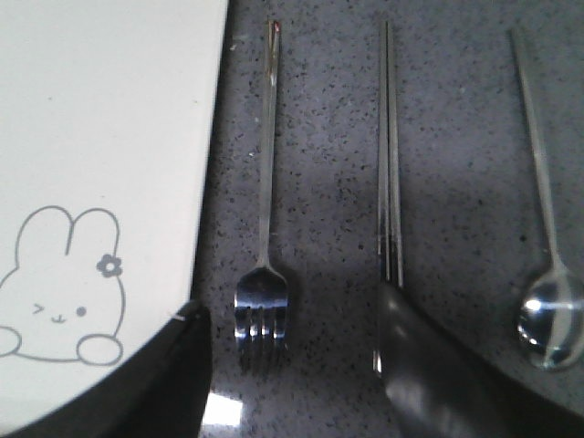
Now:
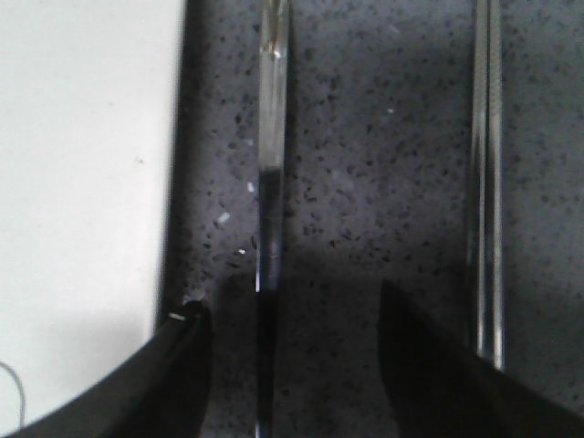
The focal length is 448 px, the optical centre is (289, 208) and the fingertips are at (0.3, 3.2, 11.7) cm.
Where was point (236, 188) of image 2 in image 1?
[248, 119]
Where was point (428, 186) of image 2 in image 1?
[357, 121]
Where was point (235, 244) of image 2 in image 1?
[247, 149]
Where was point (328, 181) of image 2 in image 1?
[300, 117]
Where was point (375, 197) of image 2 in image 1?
[327, 126]
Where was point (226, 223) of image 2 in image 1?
[242, 138]
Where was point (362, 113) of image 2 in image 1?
[320, 82]
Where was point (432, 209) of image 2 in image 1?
[359, 133]
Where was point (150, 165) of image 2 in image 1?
[200, 104]
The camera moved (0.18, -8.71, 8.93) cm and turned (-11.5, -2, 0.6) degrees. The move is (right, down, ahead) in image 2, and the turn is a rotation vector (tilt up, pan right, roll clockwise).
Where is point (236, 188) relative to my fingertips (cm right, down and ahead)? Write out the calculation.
In image 1: (248, 119)
Lens distortion: small
Corrected for the turn = (248, 119) rotated by (11.5, 2, -0.6) degrees = (260, 21)
Parallax in y = 21 − 188 = -167 px
Pixels from centre = 21 − 208 = -187 px
Depth = (focal length × move down − pixels from centre × move ahead) ÷ parallax = (448 × (-8.71) − (-187) × 8.93) ÷ (-167) = (-3902.08 − (-1669.91)) ÷ (-167) = -2232.17 ÷ (-167) = 13.4 cm
Right of the camera = (x − centre x) × depth ÷ focal length = (236 − 289) × 13.4 ÷ 448 = -1.6 cm
Down from the camera = (y − centre y) × depth ÷ focal length = (188 − 208) × 13.4 ÷ 448 = -0.6 cm
From the fingertips = (right, down, depth) − fingertips = (-1.6, -0.6, 13.4) − (0.3, 3.2, 11.7) = (-1.9, -3.8, 1.7) cm
Would closing now pinch that exact spot? no
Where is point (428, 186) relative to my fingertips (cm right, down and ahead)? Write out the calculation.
In image 1: (357, 121)
Lens distortion: small
Corrected for the turn = (357, 121) rotated by (11.5, 2, -0.6) degrees = (376, 21)
Parallax in y = 21 − 186 = -165 px
Pixels from centre = 21 − 208 = -187 px
Depth = (focal length × move down − pixels from centre × move ahead) ÷ parallax = (448 × (-8.71) − (-187) × 8.93) ÷ (-165) = (-3902.08 − (-1669.91)) ÷ (-165) = -2232.17 ÷ (-165) = 13.5 cm
Right of the camera = (x − centre x) × depth ÷ focal length = (428 − 289) × 13.5 ÷ 448 = 4.2 cm
Down from the camera = (y − centre y) × depth ÷ focal length = (186 − 208) × 13.5 ÷ 448 = -0.7 cm
From the fingertips = (right, down, depth) − fingertips = (4.2, -0.7, 13.5) − (0.3, 3.2, 11.7) = (3.9, -3.9, 1.8) cm
Would closing now pinch that exact spot? no
